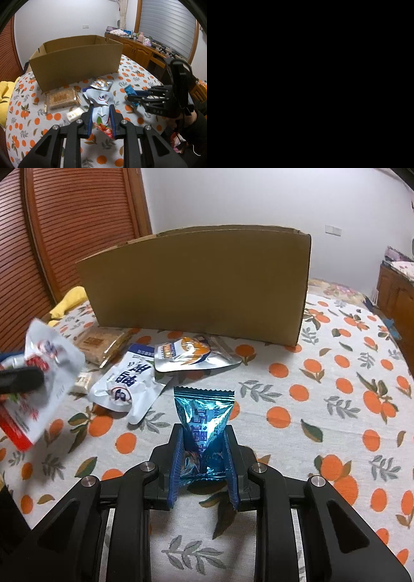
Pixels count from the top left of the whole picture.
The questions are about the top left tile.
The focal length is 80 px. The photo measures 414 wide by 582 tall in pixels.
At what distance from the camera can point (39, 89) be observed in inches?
8.69

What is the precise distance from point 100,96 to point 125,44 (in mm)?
1748

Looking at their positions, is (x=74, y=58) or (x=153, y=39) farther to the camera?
(x=153, y=39)

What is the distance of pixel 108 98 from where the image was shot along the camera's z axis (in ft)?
0.456

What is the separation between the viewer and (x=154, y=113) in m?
0.130

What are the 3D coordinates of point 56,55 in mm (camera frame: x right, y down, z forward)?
(-117, -78, 166)

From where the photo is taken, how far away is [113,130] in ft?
0.242

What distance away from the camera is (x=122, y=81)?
0.292 metres

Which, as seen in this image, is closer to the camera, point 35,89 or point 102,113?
point 102,113

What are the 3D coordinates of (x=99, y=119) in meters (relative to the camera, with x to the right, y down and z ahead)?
(-0.004, 0.046, 0.104)

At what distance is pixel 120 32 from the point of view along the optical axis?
161.1 cm

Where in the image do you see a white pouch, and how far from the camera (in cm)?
(102, 110), 10.8 cm

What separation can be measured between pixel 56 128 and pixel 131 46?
1712 millimetres

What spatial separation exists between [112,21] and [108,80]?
2477 millimetres

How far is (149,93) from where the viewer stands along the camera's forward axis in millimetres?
193

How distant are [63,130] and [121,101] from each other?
7.19 inches

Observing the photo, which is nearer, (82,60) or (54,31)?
(82,60)

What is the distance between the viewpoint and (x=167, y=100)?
0.130m
